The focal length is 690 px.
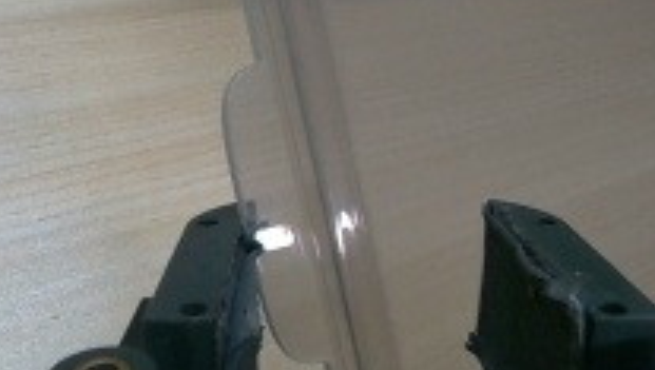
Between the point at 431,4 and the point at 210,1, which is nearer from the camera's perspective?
the point at 210,1

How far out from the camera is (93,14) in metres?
0.160

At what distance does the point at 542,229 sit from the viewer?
93mm

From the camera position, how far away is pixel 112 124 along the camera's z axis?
149 millimetres

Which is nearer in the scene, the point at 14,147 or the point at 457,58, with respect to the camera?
the point at 14,147

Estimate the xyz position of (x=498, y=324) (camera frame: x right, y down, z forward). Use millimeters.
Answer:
(24, 19, 95)

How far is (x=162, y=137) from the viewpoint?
0.503 ft

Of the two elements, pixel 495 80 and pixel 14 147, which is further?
pixel 495 80

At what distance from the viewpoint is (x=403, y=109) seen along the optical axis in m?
0.185

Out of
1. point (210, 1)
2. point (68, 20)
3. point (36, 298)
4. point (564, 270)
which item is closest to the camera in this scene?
point (564, 270)

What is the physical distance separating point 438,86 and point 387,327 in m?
0.077

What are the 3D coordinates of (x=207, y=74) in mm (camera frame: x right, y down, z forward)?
(-29, -27, 167)

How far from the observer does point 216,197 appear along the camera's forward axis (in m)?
0.150

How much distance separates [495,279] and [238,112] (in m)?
0.080

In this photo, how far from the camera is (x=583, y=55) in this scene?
0.233 m

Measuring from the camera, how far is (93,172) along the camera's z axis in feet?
0.467

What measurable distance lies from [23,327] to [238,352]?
60 millimetres

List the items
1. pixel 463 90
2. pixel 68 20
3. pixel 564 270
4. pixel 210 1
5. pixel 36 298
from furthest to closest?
1. pixel 463 90
2. pixel 210 1
3. pixel 68 20
4. pixel 36 298
5. pixel 564 270

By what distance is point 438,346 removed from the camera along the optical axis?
0.154 meters

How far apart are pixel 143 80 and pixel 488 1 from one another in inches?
4.68

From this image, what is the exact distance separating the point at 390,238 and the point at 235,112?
4.7 centimetres

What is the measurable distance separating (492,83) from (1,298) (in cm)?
14.5

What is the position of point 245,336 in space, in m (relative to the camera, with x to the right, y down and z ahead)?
(-0.011, 0.020, 0.088)
